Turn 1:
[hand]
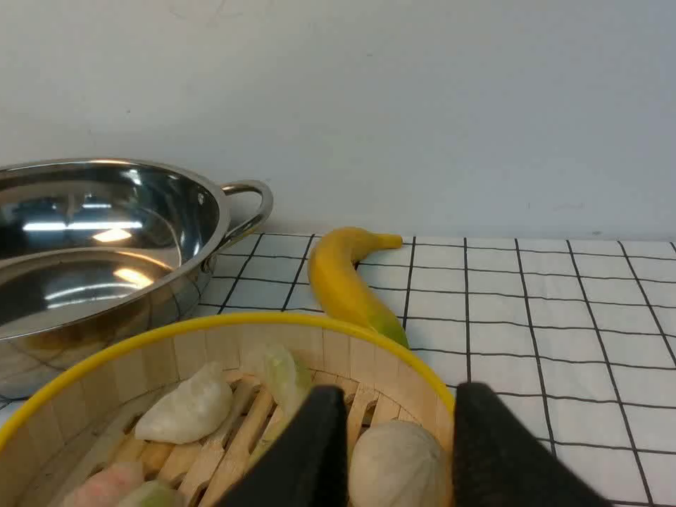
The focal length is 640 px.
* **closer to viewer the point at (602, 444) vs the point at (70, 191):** the point at (602, 444)
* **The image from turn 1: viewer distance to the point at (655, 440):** 37.0 centimetres
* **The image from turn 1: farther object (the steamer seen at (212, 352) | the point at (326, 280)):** the point at (326, 280)
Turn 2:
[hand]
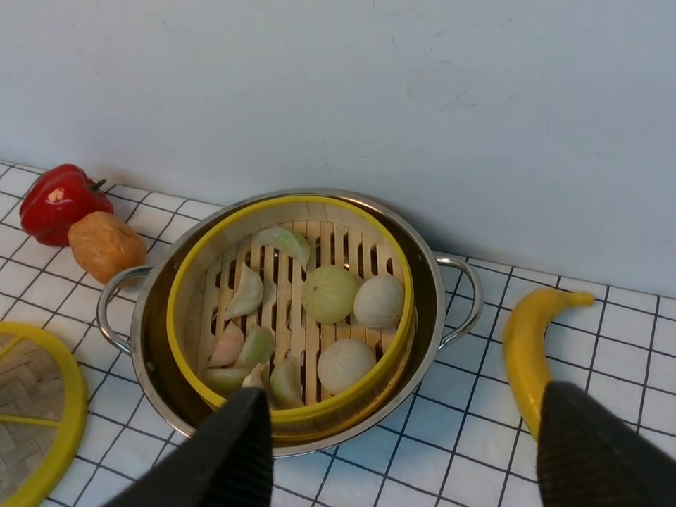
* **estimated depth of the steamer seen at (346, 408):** 49.8 centimetres
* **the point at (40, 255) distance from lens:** 73.5 centimetres
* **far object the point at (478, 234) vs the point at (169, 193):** the point at (169, 193)
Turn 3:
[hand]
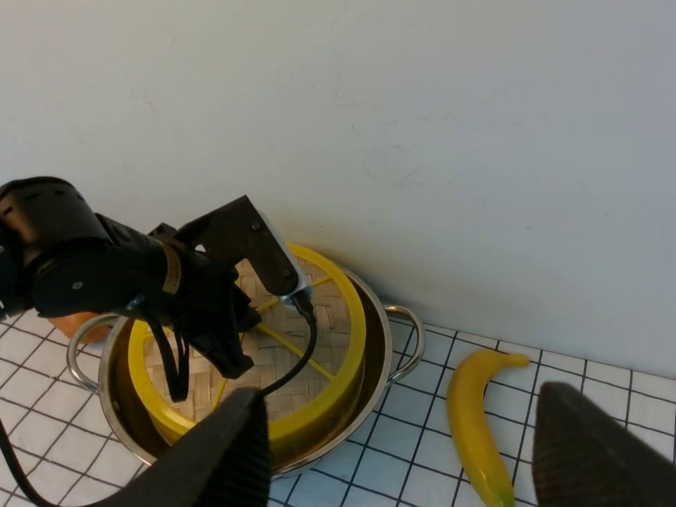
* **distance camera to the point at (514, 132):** 53.2 centimetres
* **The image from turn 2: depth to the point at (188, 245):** 61.6 centimetres
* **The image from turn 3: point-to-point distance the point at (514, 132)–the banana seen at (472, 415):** 27.1 centimetres
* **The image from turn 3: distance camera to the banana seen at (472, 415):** 61.0 centimetres
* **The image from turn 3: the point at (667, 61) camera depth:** 45.1 centimetres
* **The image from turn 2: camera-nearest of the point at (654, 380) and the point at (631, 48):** the point at (631, 48)
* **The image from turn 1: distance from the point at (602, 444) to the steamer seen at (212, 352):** 23.8 centimetres
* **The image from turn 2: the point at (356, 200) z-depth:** 63.3 centimetres
